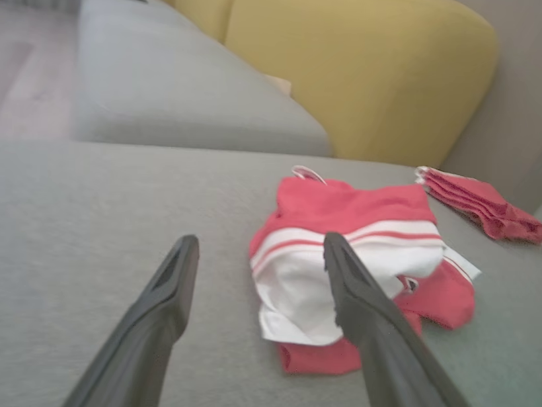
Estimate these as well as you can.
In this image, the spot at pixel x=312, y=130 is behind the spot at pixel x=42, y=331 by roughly 62 cm.
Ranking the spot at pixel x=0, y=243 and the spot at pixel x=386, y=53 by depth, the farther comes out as the spot at pixel x=386, y=53.
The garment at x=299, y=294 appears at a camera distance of 20 cm.
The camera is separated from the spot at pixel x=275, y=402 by 18 cm.
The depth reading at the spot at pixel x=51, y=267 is 21 cm.
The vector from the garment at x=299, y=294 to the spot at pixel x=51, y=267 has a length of 16 cm.
